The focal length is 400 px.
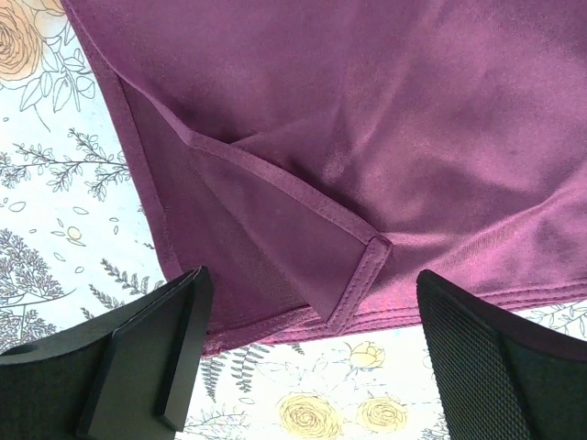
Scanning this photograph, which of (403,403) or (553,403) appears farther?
(403,403)

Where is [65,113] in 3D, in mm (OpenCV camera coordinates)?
(-102, -48, 183)

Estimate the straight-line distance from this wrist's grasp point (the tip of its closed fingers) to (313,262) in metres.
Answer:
0.017

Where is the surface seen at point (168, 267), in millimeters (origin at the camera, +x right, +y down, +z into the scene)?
(-55, 21, 178)

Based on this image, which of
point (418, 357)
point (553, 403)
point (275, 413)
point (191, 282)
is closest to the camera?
point (553, 403)

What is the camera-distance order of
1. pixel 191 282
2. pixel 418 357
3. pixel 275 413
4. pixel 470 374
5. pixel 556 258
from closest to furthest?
1. pixel 470 374
2. pixel 191 282
3. pixel 556 258
4. pixel 418 357
5. pixel 275 413

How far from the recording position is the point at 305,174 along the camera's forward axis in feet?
0.538

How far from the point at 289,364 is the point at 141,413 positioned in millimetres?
123

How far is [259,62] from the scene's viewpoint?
0.509 feet

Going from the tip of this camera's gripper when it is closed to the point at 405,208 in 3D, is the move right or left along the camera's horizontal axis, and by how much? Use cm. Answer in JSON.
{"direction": "right", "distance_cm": 3.9}

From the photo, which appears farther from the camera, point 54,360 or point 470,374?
point 470,374

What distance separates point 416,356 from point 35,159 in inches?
8.20

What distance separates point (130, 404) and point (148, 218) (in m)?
0.099

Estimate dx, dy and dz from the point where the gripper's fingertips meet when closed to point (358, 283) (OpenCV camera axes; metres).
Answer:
(0.020, 0.006, 0.015)

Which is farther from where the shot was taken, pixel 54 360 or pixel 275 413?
pixel 275 413

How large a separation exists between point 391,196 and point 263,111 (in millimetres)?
63

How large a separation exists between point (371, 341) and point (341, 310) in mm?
37

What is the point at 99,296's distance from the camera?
8.62 inches

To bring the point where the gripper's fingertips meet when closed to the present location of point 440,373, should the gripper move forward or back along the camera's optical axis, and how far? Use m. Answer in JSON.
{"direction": "back", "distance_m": 0.031}

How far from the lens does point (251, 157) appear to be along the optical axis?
0.521ft

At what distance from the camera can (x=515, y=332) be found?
0.080 metres

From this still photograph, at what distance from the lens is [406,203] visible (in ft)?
0.524

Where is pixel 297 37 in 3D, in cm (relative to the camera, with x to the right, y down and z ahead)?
(0.2, -6.9, 14.9)

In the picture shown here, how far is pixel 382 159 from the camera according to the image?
156 millimetres

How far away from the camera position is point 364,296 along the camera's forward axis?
0.179m

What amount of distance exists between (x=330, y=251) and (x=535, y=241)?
0.273ft

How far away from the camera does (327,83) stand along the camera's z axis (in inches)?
5.95
